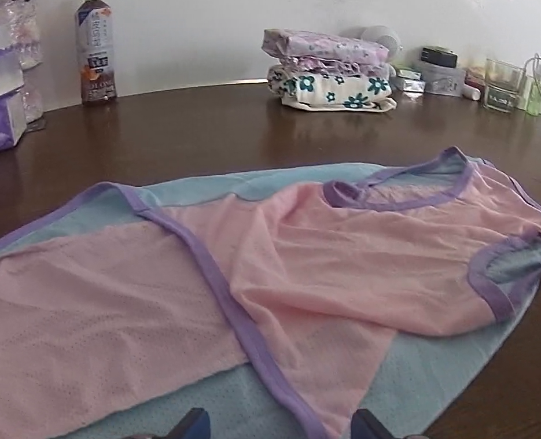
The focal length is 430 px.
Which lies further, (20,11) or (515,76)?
(515,76)

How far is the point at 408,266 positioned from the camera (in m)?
0.268

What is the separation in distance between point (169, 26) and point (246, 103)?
24.4cm

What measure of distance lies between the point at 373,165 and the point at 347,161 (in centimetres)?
3.7

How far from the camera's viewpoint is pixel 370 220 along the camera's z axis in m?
0.312

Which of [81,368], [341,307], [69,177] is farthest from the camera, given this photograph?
[69,177]

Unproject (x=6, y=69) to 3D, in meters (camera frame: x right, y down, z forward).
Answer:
(-0.347, -0.223, 0.477)

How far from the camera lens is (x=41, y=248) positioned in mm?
274

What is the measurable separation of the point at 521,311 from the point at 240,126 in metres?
0.398

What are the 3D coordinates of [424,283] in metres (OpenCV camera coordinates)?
(0.095, 0.037, 0.251)

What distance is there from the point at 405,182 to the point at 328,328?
0.750ft

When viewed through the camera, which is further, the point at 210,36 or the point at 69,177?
the point at 210,36

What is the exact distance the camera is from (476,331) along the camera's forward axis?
0.217 m

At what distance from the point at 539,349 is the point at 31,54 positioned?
0.742 m

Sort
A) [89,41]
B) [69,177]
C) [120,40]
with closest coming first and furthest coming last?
[69,177] < [89,41] < [120,40]

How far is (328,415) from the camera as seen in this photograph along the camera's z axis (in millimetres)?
169

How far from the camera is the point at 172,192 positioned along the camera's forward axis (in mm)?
349

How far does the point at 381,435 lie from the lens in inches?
3.89

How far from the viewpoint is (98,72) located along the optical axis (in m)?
0.660

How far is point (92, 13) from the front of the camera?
0.608 meters

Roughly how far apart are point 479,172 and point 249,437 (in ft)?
1.241

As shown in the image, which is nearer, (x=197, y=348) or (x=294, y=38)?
(x=197, y=348)

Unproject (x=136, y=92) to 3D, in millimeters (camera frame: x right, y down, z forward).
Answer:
(-246, -247, 757)
